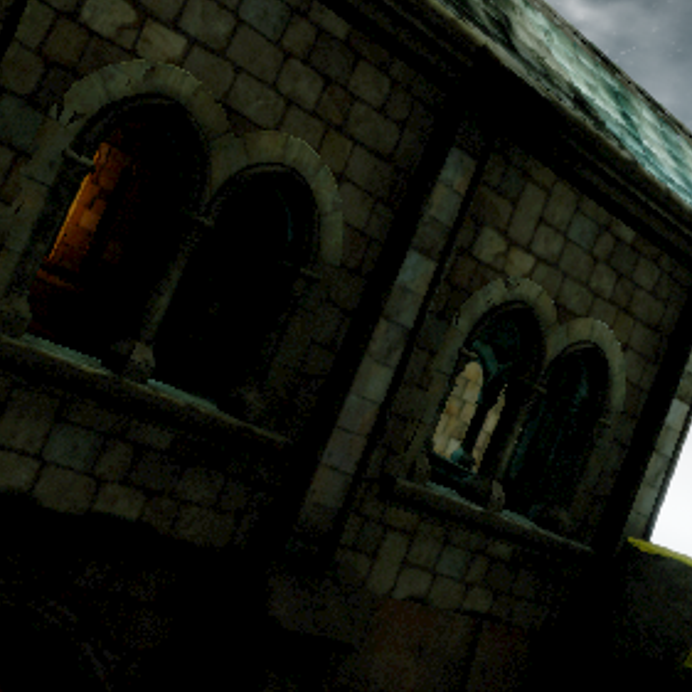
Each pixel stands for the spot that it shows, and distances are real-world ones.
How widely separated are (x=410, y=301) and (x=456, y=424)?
17247 mm

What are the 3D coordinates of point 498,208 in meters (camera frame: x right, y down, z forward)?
(1.27, -1.21, 6.91)

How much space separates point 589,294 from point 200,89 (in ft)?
14.5

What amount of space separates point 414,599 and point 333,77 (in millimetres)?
4526

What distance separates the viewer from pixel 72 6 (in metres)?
4.43

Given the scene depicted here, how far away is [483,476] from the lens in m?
7.70

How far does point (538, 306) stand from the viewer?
7.46 m

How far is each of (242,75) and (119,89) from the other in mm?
912

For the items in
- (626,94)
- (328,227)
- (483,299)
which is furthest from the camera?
(626,94)

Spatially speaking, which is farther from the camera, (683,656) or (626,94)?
(626,94)

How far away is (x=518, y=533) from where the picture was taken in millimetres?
7639

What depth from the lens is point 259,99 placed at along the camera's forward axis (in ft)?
17.5

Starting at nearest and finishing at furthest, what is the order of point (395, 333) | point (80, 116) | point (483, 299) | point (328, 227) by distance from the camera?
point (80, 116) < point (328, 227) < point (395, 333) < point (483, 299)

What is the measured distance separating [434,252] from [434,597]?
3122 mm

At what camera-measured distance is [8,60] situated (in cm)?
427

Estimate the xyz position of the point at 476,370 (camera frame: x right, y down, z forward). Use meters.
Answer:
(3.54, 0.55, 23.26)

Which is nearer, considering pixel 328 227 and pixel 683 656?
pixel 328 227

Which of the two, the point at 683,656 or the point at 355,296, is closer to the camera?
the point at 355,296

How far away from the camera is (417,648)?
7.42 meters

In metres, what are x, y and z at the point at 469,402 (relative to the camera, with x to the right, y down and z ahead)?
(3.33, 1.45, 23.36)

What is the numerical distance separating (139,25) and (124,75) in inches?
13.1

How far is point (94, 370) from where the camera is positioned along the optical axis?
489 centimetres

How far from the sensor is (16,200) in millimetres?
4497
